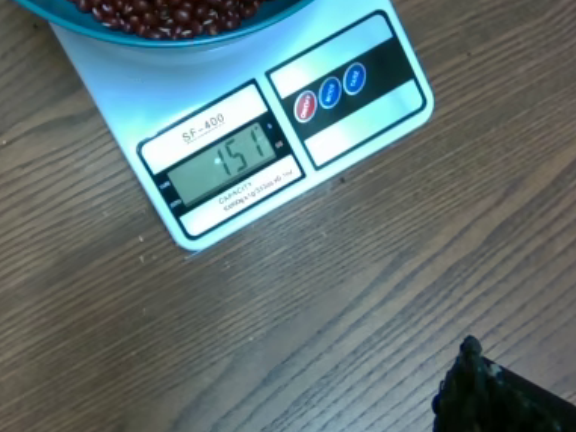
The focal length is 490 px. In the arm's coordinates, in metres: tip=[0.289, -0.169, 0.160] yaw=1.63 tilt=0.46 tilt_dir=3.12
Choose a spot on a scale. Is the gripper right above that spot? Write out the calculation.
Scale: pixel (245, 117)
Spot straight below the gripper: (204, 268)
Offset right in the image: about 0.019 m
Offset up in the image: about 0.077 m
Image right, in the arm's axes = (cos(yaw), sin(yaw)) = (cos(1.63), sin(1.63)) = (-0.059, 0.998)
Image up, in the arm's axes = (-sin(yaw), cos(yaw)) = (-0.998, -0.059)
Move = offset right * image right + offset up * image up = 0.019 * (-0.059, 0.998) + 0.077 * (-0.998, -0.059) = (-0.078, 0.014) m
Target = tip + move = (0.289, -0.169) + (-0.078, 0.014) = (0.211, -0.155) m
Distance to move = sqrt((-0.078)^2 + 0.014^2) = 0.079 m
Lined up (within 0.02 m)? 0.079 >= 0.02, so no
